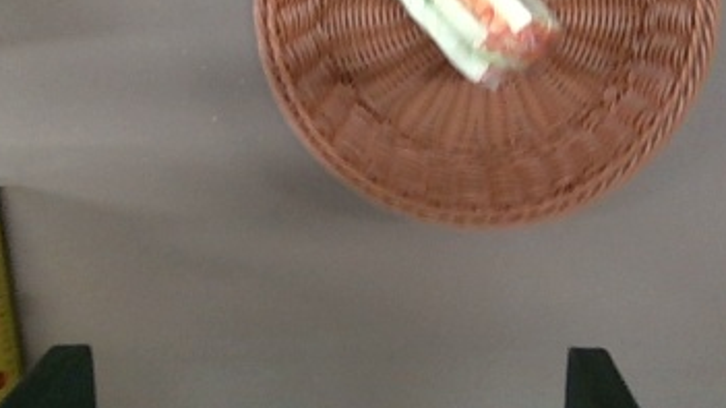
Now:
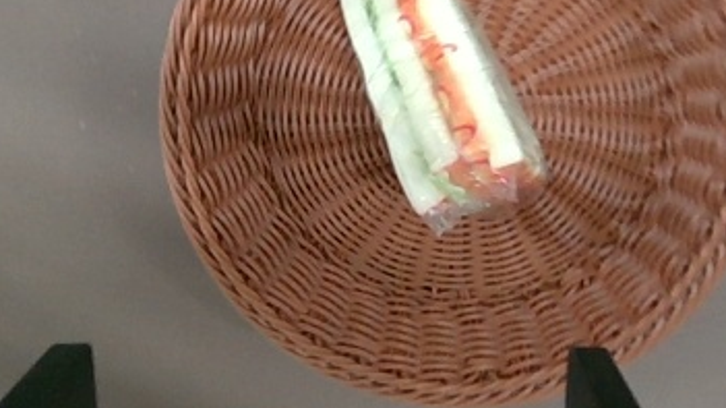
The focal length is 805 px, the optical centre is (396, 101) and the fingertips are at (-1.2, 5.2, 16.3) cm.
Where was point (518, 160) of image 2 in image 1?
[529, 21]
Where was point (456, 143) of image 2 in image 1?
[483, 25]
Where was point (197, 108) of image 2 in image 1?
[295, 72]
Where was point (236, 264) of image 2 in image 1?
[364, 171]
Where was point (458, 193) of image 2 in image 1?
[497, 58]
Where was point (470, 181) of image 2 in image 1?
[503, 47]
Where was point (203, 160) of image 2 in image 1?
[313, 107]
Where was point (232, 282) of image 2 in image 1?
[366, 185]
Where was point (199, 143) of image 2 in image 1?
[306, 96]
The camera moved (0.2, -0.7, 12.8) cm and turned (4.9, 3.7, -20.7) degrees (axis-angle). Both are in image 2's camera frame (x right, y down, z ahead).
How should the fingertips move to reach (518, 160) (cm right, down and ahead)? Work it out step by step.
Same point in image 1: (529, 21)
Lens distortion: small, but the point shifts too little to triangulate reliably
Depth by eye ≈ 31.1 cm
Right of the camera = (x − centre x) × depth ÷ focal length = (518 − 396) × 31.1 ÷ 805 = 4.7 cm
Down from the camera = (y − centre y) × depth ÷ focal length = (160 − 101) × 31.1 ÷ 805 = 2.3 cm
Offset = (right, down, depth) − fingertips = (4.7, 2.3, 31.1) − (-1.2, 5.2, 16.3) = (5.9, -2.9, 14.8) cm
Between the fingers? no
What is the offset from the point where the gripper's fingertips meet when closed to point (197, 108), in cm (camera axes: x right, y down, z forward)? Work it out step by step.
Same point in image 1: (295, 72)
Lens distortion: small
Corrected for the turn = (295, 72) rotated by (-4.9, -3.7, 20.7) degrees = (248, 96)
Shift in x = 248 − 197 = 51 px
Pixels from centre = 248 − 396 = -148 px
Depth = (focal length × move right − pixels from centre × move ahead) ÷ shift = (805 × 0.2 − (-148) × 12.8) ÷ 51 = (161 − (-1894.4)) ÷ 51 = 2055.4 ÷ 51 = 40.3 cm
Right of the camera = (x − centre x) × depth ÷ focal length = (197 − 396) × 40.3 ÷ 805 = -10.0 cm
Down from the camera = (y − centre y) × depth ÷ focal length = (108 − 101) × 40.3 ÷ 805 = 0.4 cm
Offset = (right, down, depth) − fingertips = (-10.0, 0.4, 40.3) − (-1.2, 5.2, 16.3) = (-8.8, -4.8, 24.0) cm
Between the fingers? no
